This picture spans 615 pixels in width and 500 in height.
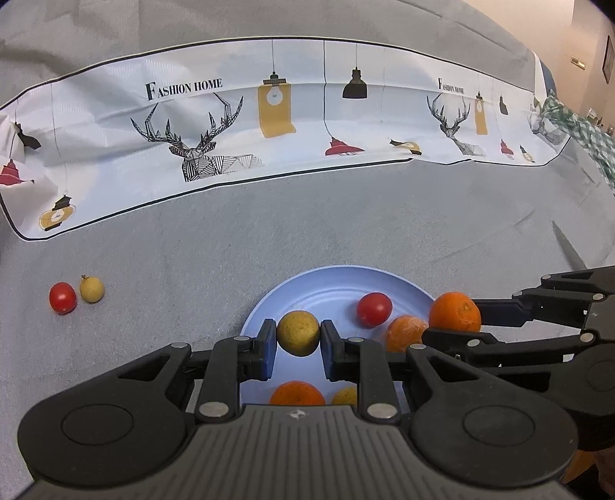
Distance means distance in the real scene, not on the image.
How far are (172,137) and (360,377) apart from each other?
0.47 meters

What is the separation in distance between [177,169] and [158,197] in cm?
7.1

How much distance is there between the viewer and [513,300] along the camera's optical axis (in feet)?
0.48

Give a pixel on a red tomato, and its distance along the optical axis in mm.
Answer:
[62, 297], 205 mm

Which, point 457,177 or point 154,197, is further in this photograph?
point 457,177

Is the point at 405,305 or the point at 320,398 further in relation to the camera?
the point at 405,305

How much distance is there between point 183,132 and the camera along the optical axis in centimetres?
41.4

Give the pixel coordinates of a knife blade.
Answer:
[569,248]

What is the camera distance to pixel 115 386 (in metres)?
0.06

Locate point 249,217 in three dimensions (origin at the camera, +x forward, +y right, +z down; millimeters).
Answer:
(338, -61, -47)

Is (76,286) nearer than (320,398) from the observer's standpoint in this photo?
No

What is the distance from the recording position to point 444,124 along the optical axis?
2.013ft

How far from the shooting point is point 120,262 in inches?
10.62

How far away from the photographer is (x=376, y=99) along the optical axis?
51.9 centimetres

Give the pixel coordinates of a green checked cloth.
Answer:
(584, 131)

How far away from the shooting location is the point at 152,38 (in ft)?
0.98

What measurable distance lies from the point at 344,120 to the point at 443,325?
485 millimetres

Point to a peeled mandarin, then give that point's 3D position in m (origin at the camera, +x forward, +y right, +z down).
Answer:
(404, 333), at (0.215, 0.086, 0.062)

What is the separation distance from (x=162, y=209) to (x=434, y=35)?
0.70 m

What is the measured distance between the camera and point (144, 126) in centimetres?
37.2

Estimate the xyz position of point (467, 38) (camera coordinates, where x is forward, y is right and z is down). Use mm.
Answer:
(505, 462, -600)

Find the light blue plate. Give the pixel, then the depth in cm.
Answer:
(327, 287), 26.8 cm

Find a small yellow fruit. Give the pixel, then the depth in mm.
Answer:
[298,333], 132 mm
